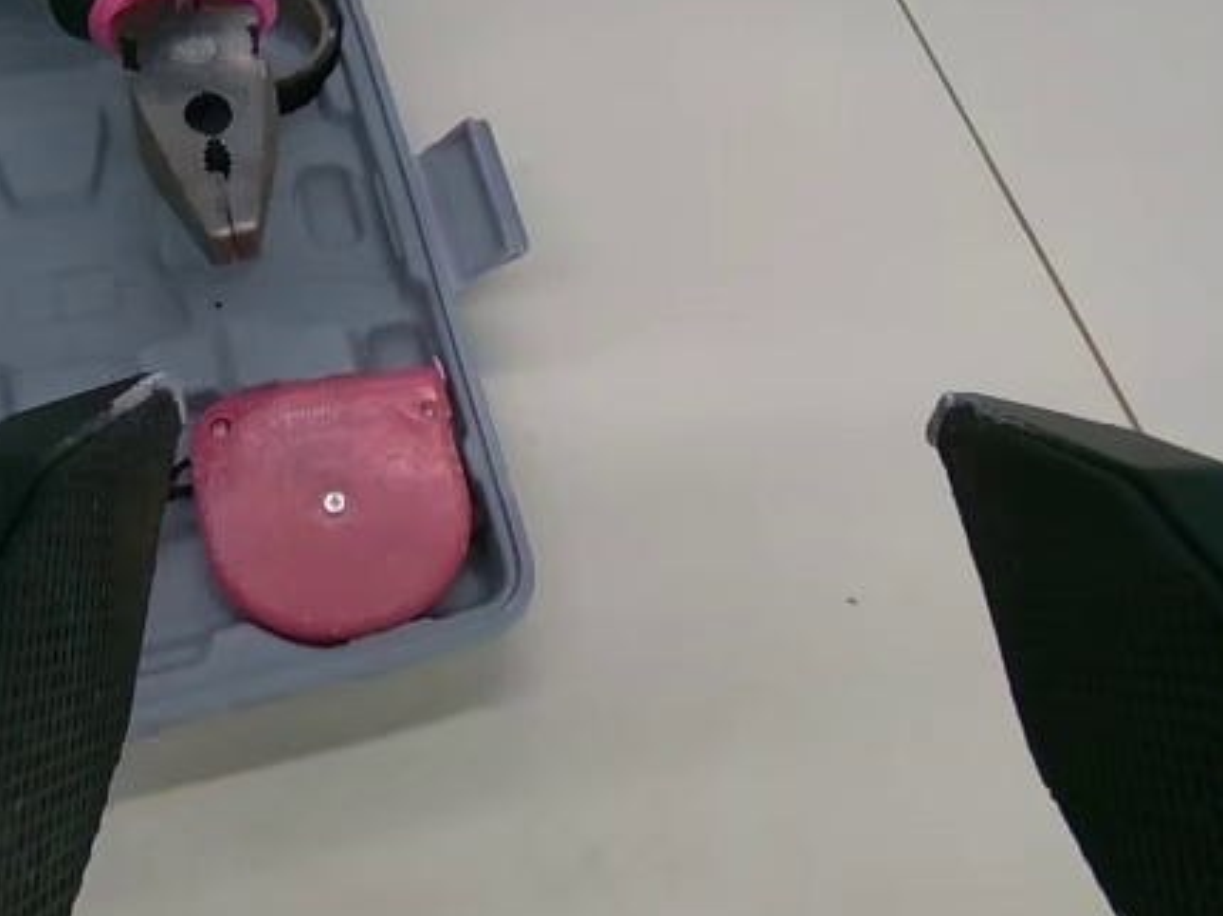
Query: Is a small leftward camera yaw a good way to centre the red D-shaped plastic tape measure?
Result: yes
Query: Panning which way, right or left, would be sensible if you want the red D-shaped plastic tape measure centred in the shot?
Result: left
